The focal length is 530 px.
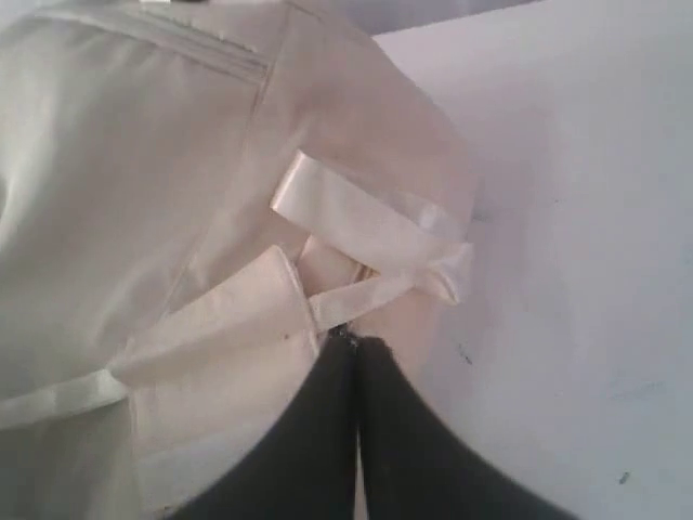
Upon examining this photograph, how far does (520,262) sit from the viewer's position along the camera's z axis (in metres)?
0.375

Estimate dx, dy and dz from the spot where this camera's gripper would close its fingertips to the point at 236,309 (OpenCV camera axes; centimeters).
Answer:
(-6.0, 0.5, 16.4)

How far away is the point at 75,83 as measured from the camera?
0.988ft

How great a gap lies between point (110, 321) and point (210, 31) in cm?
17.6

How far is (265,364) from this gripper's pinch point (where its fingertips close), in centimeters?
16.6

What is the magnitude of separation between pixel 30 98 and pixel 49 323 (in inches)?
5.17

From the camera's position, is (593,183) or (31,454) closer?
(31,454)

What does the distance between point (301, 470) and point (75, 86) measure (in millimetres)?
296

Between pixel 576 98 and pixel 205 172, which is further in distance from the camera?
pixel 576 98

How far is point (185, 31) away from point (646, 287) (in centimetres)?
31.6

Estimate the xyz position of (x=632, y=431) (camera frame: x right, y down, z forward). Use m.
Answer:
(0.157, 0.107, 0.295)

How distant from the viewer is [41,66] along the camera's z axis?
0.307 meters

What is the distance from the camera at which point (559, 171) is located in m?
0.410

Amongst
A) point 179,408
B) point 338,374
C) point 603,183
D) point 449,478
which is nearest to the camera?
point 449,478

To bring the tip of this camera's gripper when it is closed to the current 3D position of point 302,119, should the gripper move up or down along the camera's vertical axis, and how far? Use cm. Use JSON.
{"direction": "up", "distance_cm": 10.1}

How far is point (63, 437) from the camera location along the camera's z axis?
31.0 cm

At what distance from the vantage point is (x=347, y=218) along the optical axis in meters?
0.305

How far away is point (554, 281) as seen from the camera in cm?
35.9

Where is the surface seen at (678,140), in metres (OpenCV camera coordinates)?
(0.243, -0.070, 0.393)

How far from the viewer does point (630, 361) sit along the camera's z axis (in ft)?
1.037

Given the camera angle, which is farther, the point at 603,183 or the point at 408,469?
the point at 603,183

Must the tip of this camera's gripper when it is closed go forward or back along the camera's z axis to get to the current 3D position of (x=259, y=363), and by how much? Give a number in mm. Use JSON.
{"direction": "forward", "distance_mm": 158}

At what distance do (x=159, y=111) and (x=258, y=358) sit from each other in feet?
0.484

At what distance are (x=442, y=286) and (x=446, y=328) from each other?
0.282ft

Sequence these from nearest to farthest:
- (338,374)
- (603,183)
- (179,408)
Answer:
(338,374) < (179,408) < (603,183)

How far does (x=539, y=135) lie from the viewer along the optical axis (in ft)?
1.430

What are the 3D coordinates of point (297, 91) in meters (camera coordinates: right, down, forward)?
(-0.027, -0.081, 0.299)
